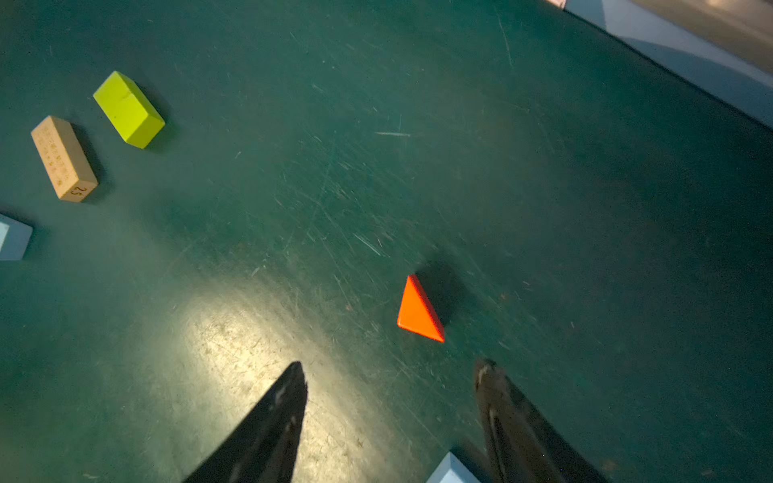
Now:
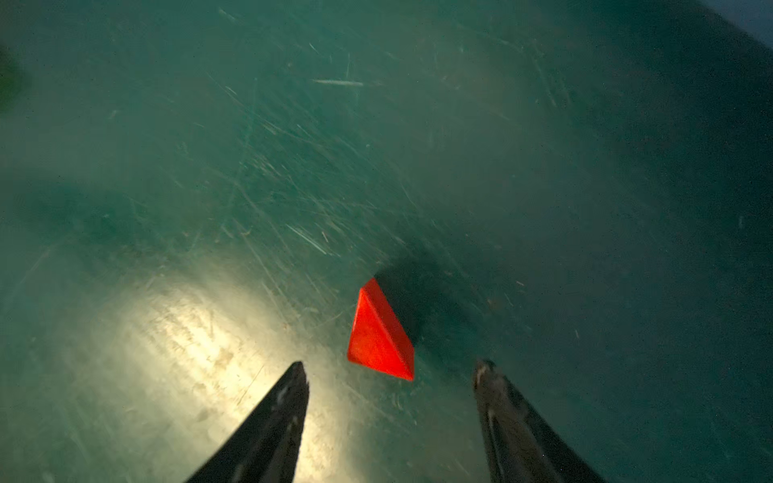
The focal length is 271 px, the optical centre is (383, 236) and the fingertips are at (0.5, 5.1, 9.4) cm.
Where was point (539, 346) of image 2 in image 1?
[542, 333]
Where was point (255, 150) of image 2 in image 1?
[333, 180]
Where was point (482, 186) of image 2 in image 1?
[497, 209]
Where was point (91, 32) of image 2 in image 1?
[227, 100]
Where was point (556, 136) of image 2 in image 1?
[554, 173]
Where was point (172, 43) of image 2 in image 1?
[280, 107]
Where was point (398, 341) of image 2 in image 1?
[433, 317]
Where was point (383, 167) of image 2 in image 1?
[424, 193]
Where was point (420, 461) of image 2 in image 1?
[447, 417]
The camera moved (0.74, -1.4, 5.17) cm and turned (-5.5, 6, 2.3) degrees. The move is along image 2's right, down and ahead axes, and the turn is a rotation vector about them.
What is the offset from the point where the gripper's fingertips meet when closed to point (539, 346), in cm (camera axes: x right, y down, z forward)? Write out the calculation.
Match in image 1: (542, 333)
Lens distortion: small
Corrected for the turn = (542, 333) rotated by (5.5, -6, -2.3) degrees = (505, 295)
Shift in y = 295 - 346 = -51 px
Pixels from centre = 295 - 236 = 59 px
Depth = (focal length * move down - pixels from centre * move ahead) / shift = (271 * (-1.4) - 59 * 5.17) / (-51) = (-379.4 - 305.03) / (-51) = -684.43 / (-51) = 13.4 cm
Right of the camera ≈ 7.7 cm
Down from the camera ≈ 5.1 cm
Offset = (right, down, depth) - fingertips = (7.7, 5.1, 13.4) - (0.5, 5.1, 9.4) = (7.2, 0.0, 4.0) cm
Between the fingers? no
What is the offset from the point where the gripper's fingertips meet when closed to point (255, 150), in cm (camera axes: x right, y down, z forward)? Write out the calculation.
Match in image 1: (333, 180)
Lens distortion: small
Corrected for the turn = (333, 180) rotated by (5.5, -6, -2.3) degrees = (298, 153)
Shift in x = 298 - 255 = 43 px
Pixels from centre = 298 - 383 = -85 px
Depth = (focal length * move right - pixels from centre * move ahead) / shift = (271 * 0.74 - (-85) * 5.17) / 43 = (200.54 - (-439.45)) / 43 = 639.99 / 43 = 14.9 cm
Right of the camera ≈ -7.0 cm
Down from the camera ≈ -4.4 cm
Offset = (right, down, depth) - fingertips = (-7.0, -4.4, 14.9) - (0.5, 5.1, 9.4) = (-7.5, -9.5, 5.5) cm
Between the fingers? no
